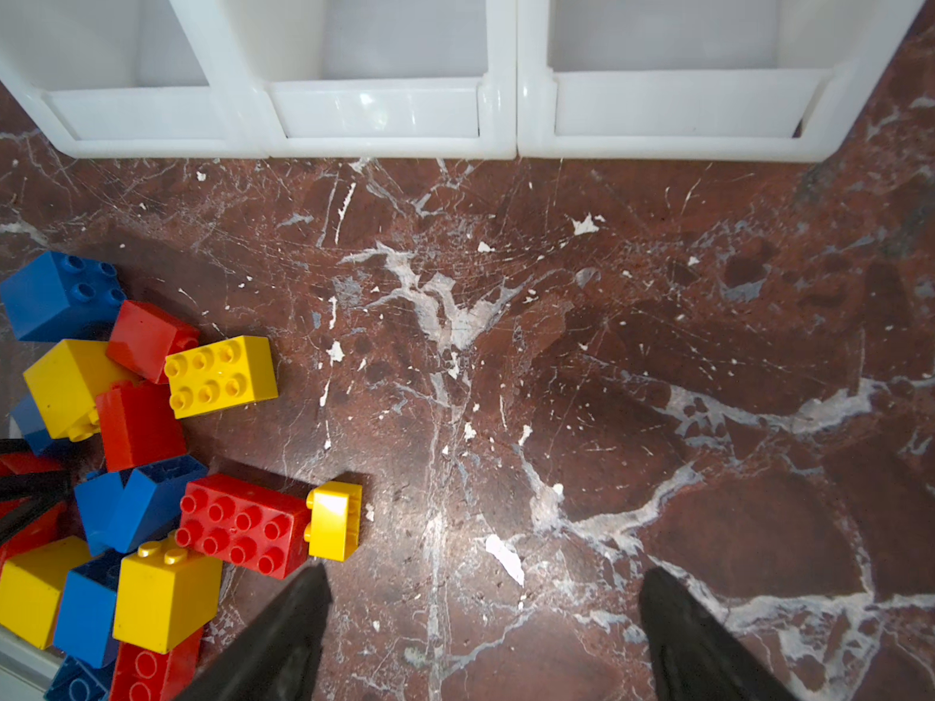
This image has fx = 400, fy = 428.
If a person looks straight into the lens, is the blue brick at (61, 297) on their left side relative to the six-stud yellow brick at (219, 375)?

no

Which sideways error, right or left from the camera's view, does the gripper have when the square yellow brick at (34, 577) is the reference?

right

Supposing the image were spun a quarter turn twice, would the six-stud yellow brick at (219, 375) lie to the right or left of the blue brick at (61, 297)?

left

Rotate the picture 270 degrees clockwise. Does the square yellow brick at (34, 577) end up above or below the small yellow brick at (337, 498)?

below

If the left side of the image is trimmed away right up to the gripper, is the small yellow brick at (337, 498) removed?

yes

